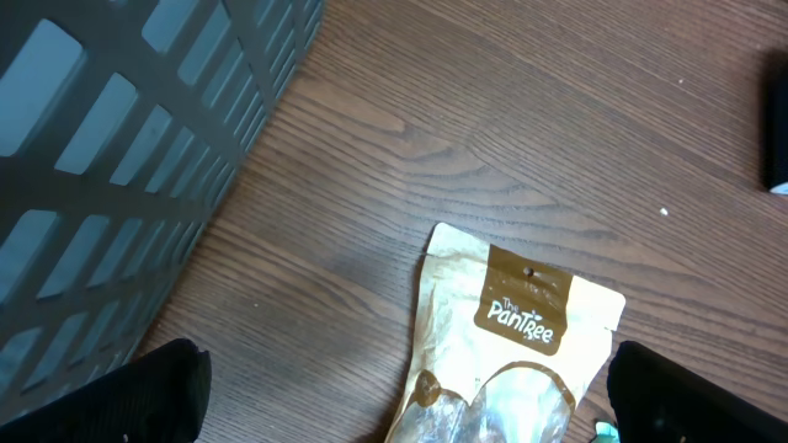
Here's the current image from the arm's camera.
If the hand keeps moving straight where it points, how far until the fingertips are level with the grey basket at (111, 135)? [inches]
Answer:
Approximately 1.6 in.
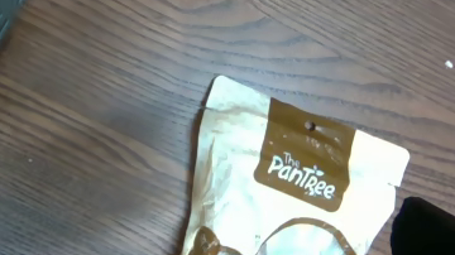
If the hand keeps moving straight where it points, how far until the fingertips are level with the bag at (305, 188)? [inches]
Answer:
Approximately 5.7 in.
